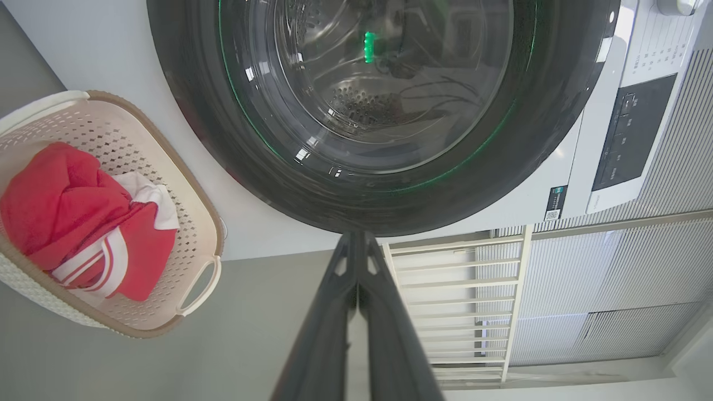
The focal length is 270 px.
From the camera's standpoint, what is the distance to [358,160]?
0.41 meters

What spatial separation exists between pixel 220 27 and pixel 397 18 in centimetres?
20.8

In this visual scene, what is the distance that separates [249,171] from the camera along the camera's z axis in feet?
1.28

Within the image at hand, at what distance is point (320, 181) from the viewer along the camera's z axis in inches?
16.23

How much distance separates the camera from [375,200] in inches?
16.02

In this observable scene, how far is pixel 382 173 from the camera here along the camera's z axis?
1.335 ft

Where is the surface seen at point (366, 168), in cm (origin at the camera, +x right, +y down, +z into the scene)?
(1.9, -3.6, 41.0)

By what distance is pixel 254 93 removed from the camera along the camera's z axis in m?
0.35

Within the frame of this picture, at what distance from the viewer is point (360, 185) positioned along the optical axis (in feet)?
1.35

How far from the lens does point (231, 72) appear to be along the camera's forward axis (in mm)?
329

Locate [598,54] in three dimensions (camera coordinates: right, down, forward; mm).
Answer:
(240, -135, 254)

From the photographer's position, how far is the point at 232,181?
43.3 centimetres

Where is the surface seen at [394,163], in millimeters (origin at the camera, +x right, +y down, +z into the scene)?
(59, -43, 402)

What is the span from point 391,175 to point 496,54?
19.5 centimetres
